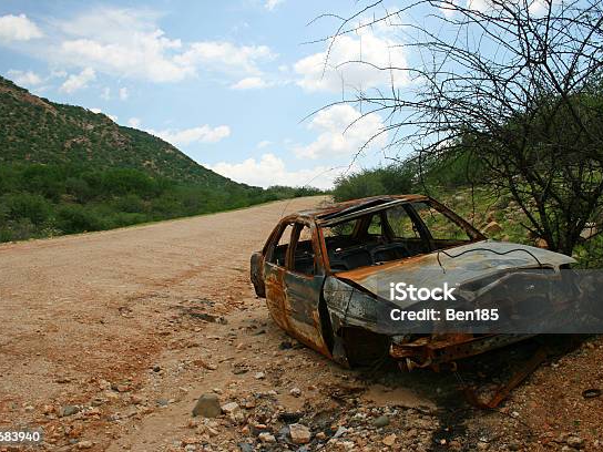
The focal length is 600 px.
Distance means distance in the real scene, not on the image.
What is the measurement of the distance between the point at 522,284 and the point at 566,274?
0.57 m

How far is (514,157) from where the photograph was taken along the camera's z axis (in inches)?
237

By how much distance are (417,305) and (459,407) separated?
2.68ft

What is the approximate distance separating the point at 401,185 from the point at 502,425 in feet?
34.8

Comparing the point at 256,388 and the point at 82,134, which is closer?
the point at 256,388

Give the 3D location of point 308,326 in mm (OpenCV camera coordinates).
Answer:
(67, 923, 5535)

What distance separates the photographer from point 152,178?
152ft

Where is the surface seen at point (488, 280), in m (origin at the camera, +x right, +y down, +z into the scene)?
(1.42, 0.42, 4.55)

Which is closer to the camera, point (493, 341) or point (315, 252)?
point (493, 341)

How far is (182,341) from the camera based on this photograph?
6.92 m

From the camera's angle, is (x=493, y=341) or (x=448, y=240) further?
(x=448, y=240)

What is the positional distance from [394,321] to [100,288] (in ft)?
19.0

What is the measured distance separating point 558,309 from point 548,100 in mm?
1940

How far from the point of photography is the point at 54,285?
8.91 metres

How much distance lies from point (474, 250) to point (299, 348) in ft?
6.84

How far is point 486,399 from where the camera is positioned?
442 cm

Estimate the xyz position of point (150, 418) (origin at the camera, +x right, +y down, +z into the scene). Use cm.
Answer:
(-120, 153, 482)

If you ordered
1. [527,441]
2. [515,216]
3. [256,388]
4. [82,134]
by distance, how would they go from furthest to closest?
[82,134], [515,216], [256,388], [527,441]

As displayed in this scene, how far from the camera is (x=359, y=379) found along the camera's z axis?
5.16 metres

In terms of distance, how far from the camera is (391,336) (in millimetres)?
4349

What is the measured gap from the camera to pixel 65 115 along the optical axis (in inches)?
2514

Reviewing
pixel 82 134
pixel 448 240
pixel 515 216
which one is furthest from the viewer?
pixel 82 134

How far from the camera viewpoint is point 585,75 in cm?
509
